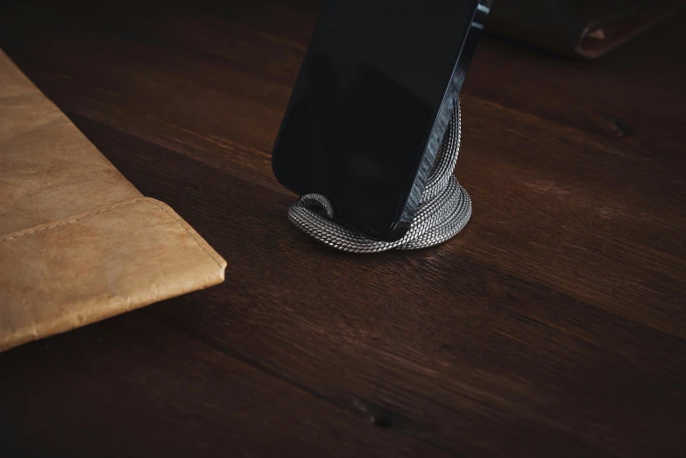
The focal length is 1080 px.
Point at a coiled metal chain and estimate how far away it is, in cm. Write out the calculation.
Pixel: (427, 219)
Edges: (309, 235), (463, 188)
Size in pixels = √((463 − 309)² + (235 − 188)²) = 161 px
Physical size ≈ 8.3 cm
Depth = focal length × physical size / size in pixels = 1080 × 8.3 / 161 = 55.7 cm
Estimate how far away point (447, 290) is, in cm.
53.3
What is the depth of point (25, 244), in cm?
49.4
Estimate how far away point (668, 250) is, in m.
0.582
